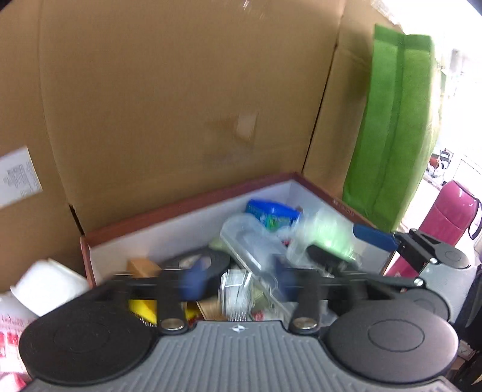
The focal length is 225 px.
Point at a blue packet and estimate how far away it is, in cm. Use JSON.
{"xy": [273, 213], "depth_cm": 24.7}
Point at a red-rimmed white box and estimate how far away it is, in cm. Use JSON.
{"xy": [187, 202], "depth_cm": 22.7}
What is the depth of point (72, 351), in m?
0.038
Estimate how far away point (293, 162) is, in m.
0.320
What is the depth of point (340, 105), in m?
0.302
